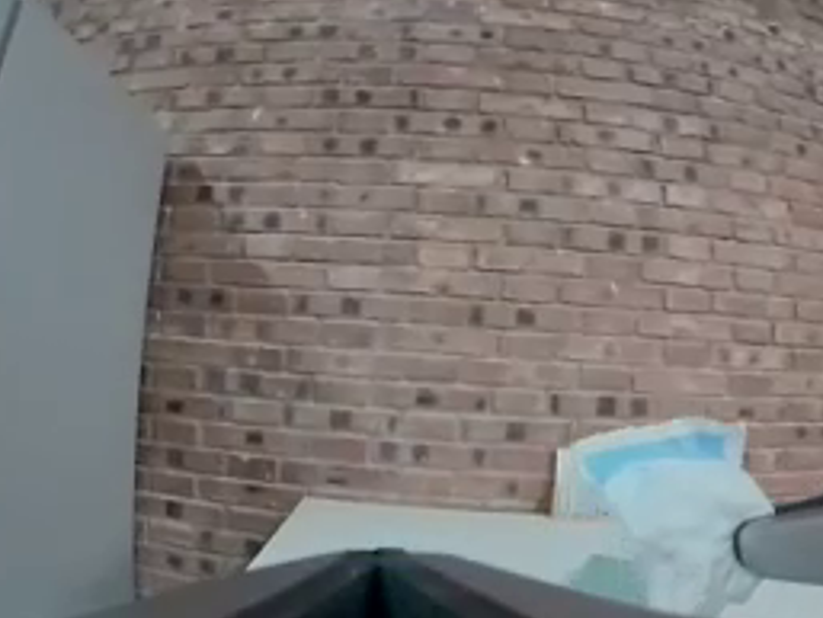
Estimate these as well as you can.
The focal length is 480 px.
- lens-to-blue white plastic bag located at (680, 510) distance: 180 mm
